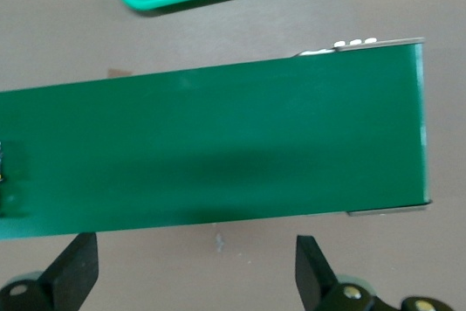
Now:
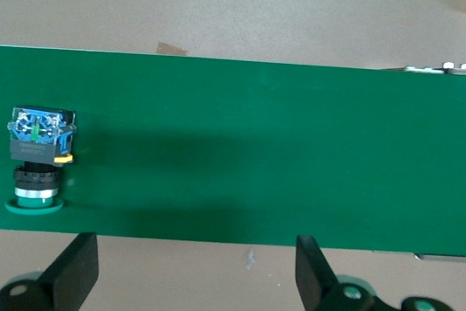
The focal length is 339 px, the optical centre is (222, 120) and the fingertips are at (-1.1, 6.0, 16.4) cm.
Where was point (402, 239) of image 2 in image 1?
[332, 201]
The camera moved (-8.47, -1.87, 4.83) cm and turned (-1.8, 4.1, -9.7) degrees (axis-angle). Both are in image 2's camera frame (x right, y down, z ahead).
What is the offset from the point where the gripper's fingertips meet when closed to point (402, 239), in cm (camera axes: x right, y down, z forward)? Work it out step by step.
In image 1: (332, 201)
Lens distortion: small
With the camera's turn undone = (332, 201) rotated by (1.8, -4.1, 9.7) degrees = (291, 203)
Disparity in x = 291 - 402 = -111 px
Pixels from centre = 291 - 222 = 69 px
Depth = (focal length * move right - pixels from centre * move ahead) / disparity = (339 * (-8.47) - 69 * 4.83) / (-111) = (-2871.33 - 333.27) / (-111) = -3204.6 / (-111) = 28.9 cm
Right of the camera: about 15.6 cm
Down from the camera: about 10.3 cm
Offset = (right, down, depth) - fingertips = (15.6, 10.3, 28.9) - (-1.1, 6.0, 16.4) = (16.7, 4.3, 12.5) cm
Between the fingers? no
